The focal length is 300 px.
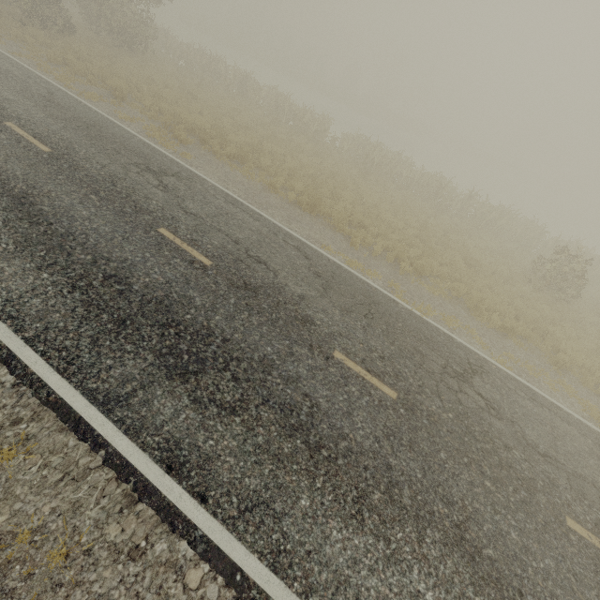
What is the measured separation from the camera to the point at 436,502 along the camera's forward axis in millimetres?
4730

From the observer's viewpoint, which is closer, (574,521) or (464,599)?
(464,599)

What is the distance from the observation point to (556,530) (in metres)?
5.11

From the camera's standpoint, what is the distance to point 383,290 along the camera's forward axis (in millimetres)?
9195

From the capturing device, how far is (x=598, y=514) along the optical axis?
5.67 metres

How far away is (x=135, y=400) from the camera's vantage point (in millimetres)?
4352

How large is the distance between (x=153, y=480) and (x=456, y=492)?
4.68 metres

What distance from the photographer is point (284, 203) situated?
11.6 meters

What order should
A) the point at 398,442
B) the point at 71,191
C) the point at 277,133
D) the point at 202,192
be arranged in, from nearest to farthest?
the point at 398,442
the point at 71,191
the point at 202,192
the point at 277,133

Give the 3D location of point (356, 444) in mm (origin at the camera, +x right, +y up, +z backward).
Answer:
(942, -2405, -4980)

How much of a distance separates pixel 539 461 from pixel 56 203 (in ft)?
38.3

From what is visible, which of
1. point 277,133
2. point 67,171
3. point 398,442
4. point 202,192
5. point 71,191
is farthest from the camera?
point 277,133

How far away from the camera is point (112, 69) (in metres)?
15.6

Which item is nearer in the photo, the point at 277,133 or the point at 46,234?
the point at 46,234

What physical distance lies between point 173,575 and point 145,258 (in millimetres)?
5359

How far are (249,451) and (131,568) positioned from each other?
1.72 meters

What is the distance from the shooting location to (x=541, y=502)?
17.7 ft

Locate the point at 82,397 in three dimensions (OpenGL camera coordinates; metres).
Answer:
(-3.02, -1.35, -4.17)

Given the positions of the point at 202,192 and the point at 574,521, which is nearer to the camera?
the point at 574,521

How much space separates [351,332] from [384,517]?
141 inches
